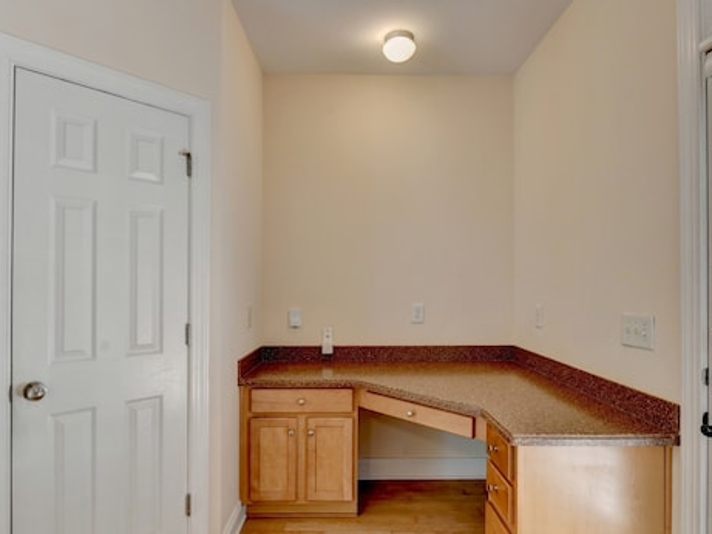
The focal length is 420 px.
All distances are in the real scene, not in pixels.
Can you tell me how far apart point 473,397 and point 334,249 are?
4.31ft

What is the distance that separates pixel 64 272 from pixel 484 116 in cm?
260

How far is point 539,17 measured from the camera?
91.6 inches

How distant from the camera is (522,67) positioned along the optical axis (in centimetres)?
278

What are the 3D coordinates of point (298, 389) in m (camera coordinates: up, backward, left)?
(-0.68, -2.31, 0.32)

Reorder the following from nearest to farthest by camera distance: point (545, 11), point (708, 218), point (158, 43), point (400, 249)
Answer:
point (708, 218)
point (158, 43)
point (545, 11)
point (400, 249)

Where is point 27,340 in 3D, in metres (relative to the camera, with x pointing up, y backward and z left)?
(-0.26, -1.39, 1.15)

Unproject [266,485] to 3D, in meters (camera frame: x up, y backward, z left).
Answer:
(-1.20, -2.29, 0.50)

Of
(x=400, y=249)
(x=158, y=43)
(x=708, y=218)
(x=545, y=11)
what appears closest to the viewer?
(x=708, y=218)

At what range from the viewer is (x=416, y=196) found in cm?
288

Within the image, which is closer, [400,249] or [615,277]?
[615,277]

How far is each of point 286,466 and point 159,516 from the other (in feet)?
2.38

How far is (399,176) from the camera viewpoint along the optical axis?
2.87 meters

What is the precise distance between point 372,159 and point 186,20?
1.38 m

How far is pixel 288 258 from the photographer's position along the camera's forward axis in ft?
9.20

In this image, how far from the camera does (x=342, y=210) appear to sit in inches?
112

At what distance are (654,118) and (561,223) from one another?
2.44 feet

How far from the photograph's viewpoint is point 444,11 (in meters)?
2.24

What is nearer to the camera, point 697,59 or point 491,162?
point 697,59

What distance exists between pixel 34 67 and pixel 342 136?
69.8 inches

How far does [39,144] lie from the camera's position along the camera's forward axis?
1422 millimetres

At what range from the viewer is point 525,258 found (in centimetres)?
273

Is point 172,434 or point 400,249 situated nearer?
point 172,434
